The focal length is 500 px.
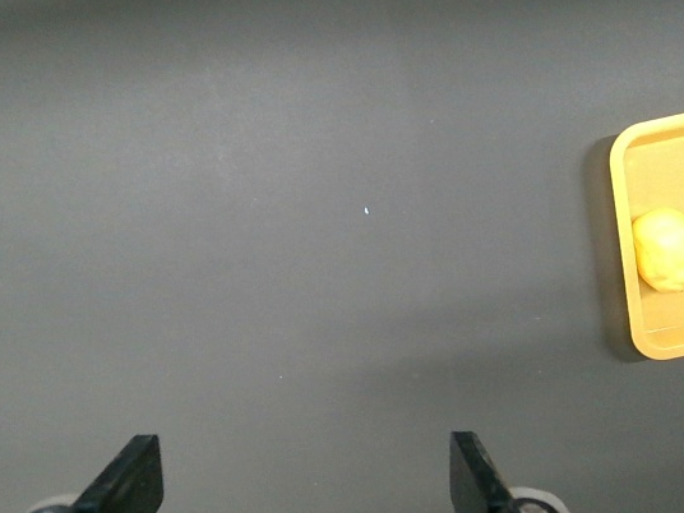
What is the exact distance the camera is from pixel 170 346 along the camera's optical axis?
22.19 inches

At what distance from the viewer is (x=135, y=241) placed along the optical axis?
0.554 metres

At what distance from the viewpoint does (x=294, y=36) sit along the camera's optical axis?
53.7 centimetres

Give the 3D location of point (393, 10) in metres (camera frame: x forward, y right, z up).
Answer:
(0.535, 0.055, 0.260)

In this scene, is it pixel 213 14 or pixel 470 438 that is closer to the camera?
pixel 470 438

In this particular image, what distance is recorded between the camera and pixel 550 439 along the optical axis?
0.570 meters

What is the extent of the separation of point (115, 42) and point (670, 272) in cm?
64.2

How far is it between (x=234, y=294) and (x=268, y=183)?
13.1 cm

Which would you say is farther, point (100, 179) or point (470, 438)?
point (100, 179)

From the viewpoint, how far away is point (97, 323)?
562 mm

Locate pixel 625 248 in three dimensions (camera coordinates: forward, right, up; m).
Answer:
(0.535, 0.307, 0.009)

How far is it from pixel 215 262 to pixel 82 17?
0.974ft

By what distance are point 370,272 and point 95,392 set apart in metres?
0.352

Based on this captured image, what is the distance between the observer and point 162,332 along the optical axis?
0.562 meters

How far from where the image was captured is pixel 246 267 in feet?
1.827

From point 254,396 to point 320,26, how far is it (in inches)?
16.41

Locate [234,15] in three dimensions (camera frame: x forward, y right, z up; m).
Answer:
(0.535, -0.115, 0.256)

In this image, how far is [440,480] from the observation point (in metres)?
0.575

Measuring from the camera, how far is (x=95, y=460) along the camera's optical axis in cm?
57.4

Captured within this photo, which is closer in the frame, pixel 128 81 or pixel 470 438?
pixel 470 438

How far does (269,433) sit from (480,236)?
33.2cm
